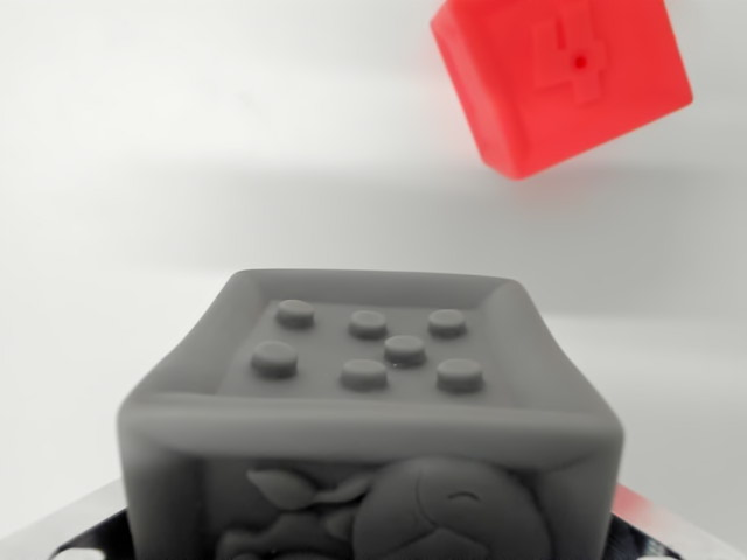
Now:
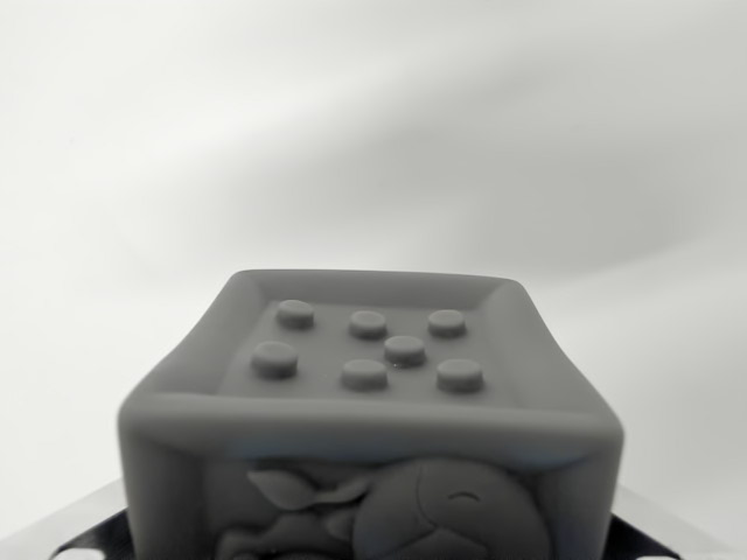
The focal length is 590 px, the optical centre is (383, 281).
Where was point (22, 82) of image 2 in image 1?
[22, 166]
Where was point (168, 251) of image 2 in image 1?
[88, 344]
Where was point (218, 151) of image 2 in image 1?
[168, 287]
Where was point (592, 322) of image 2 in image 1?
hidden
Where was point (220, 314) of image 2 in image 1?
on the gripper
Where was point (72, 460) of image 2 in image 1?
out of view
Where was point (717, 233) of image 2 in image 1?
hidden
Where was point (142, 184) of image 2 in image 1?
[90, 286]
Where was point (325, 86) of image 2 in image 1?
hidden
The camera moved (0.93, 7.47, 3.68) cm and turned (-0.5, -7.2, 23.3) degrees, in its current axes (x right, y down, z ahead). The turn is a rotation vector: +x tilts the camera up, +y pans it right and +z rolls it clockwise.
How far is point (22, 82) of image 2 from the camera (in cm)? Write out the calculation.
Match in image 1: (22, 166)
Lens distortion: small
Without the rotation = (22, 166) rotated by (0.5, 7.2, -23.3) degrees = (100, 297)
Shift in y = 297 - 82 = 215 px
Pixels from centre = 297 - 281 = 16 px
Depth = (focal length × move down - pixels from centre × move ahead) / shift = (590 × 7.47 - 16 × 3.68) / 215 = (4407.3 - 58.88) / 215 = 4348.42 / 215 = 20.2 cm
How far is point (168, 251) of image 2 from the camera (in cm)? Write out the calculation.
Match in image 1: (88, 344)
Lens distortion: small
Without the rotation = (88, 344) rotated by (0.5, 7.2, -23.3) degrees = (219, 428)
Shift in y = 428 - 251 = 177 px
Pixels from centre = 428 - 281 = 147 px
Depth = (focal length × move down - pixels from centre × move ahead) / shift = (590 × 7.47 - 147 × 3.68) / 177 = (4407.3 - 540.96) / 177 = 3866.34 / 177 = 21.8 cm
